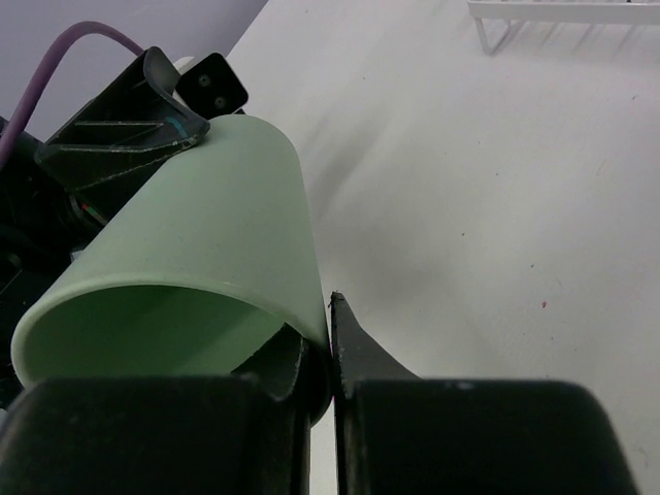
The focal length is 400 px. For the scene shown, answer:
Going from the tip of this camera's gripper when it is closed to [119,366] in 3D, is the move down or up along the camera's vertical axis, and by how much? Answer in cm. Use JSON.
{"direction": "down", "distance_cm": 1.9}

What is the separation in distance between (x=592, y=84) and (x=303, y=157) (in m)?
0.25

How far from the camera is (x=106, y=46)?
0.54 m

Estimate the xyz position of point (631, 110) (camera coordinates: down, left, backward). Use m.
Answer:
(-0.090, -0.198, -0.260)

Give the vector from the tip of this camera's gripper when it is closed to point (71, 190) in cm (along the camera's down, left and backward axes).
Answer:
(-4.8, 11.9, -4.0)

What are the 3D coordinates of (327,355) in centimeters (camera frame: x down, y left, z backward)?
(2.8, 0.0, -10.5)

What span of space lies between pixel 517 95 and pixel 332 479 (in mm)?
311

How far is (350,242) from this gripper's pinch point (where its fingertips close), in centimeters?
19.2

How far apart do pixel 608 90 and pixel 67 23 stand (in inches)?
23.43

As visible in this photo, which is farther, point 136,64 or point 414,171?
point 414,171

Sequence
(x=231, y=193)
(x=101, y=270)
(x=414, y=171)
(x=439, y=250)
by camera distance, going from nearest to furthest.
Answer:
(x=101, y=270), (x=231, y=193), (x=439, y=250), (x=414, y=171)

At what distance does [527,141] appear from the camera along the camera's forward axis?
290 mm

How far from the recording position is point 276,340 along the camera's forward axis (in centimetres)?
10.0

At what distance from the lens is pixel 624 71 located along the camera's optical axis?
0.894 ft

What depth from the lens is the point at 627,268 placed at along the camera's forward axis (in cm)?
22.7

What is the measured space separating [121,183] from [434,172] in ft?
0.75

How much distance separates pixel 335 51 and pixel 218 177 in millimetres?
379

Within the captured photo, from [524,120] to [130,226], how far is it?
28.8cm

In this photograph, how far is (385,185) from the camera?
343mm

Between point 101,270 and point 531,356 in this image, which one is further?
point 531,356

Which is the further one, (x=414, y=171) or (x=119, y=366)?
(x=414, y=171)

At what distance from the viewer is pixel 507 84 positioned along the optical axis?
0.32m

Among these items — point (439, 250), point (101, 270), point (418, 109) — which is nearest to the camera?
point (101, 270)

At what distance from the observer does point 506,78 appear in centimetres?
32.1

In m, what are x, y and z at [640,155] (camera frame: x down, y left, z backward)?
(-0.058, -0.193, -0.246)

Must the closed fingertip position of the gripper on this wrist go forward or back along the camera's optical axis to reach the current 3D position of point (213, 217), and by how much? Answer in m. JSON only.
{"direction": "back", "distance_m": 0.033}

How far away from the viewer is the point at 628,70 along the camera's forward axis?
10.69 inches
